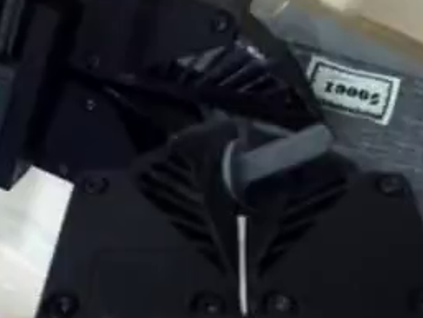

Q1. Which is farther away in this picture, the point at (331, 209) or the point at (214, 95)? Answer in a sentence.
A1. The point at (214, 95) is deeper.

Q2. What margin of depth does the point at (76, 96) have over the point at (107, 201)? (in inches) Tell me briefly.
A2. Around 2.9 inches deeper.

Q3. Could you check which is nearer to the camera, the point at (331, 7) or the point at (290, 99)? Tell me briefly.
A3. the point at (290, 99)

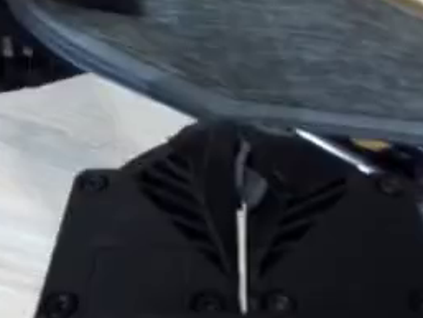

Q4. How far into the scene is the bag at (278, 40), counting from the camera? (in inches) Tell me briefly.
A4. Maybe 9.1 inches.

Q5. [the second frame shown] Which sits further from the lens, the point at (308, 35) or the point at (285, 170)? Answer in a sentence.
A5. My answer is the point at (308, 35).

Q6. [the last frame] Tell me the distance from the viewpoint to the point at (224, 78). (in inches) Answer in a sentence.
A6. It's roughly 8.8 inches from the lens.

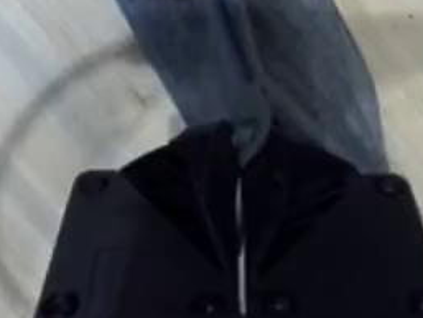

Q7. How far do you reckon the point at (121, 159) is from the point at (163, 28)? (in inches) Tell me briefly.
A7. Straight line: 3.0 inches.

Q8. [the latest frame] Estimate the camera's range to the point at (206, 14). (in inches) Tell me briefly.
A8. Approximately 9.2 inches.

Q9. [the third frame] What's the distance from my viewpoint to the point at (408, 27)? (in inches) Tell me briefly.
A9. Estimated at 11.7 inches.

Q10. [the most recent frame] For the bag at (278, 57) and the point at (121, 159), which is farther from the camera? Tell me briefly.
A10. The point at (121, 159), by depth.

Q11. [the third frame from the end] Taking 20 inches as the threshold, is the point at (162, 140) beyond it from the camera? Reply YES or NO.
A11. NO

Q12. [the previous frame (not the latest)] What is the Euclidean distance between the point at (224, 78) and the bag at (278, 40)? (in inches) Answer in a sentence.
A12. I'd say 1.1 inches.

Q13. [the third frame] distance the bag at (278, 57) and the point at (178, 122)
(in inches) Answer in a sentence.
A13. I get 2.7 inches.

